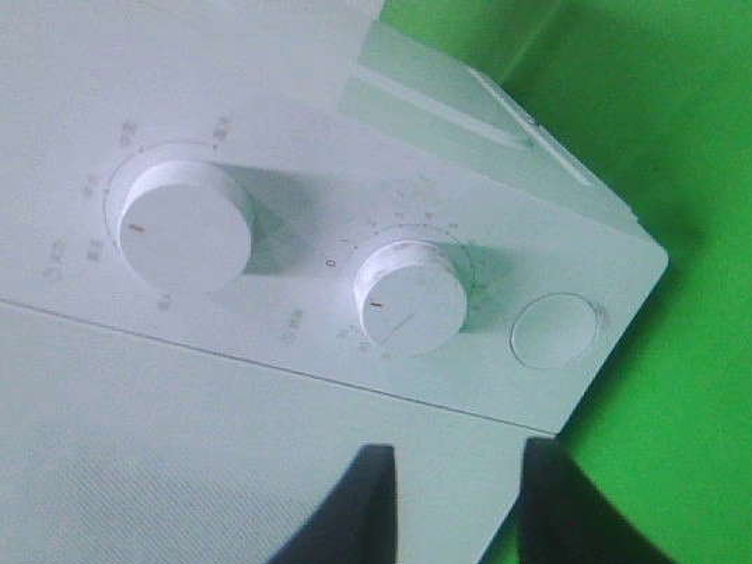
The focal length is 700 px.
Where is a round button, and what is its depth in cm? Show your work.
Position in the image: (555, 328)
Opposite edges: (512, 351), (594, 310)
Apparent size = sqrt((594 - 512)**2 + (351 - 310)**2) = 92 px
Real size ~ 3.4 cm
Distance from the camera = focal length * real size / apparent size = 700 * 3.4 / 92 = 25.9 cm
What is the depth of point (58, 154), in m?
0.200
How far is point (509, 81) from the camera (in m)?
0.463
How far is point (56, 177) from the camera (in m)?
0.203
